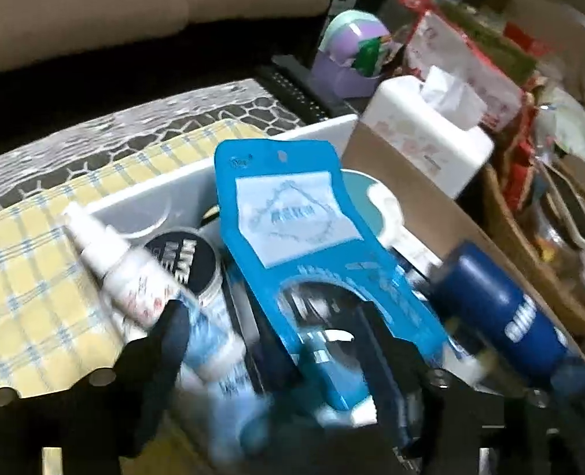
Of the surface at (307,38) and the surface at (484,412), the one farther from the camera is the surface at (307,38).
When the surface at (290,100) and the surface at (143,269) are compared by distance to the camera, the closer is the surface at (143,269).
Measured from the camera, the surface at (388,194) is 27.1 cm away.
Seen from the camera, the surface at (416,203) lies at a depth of 29.6 cm.
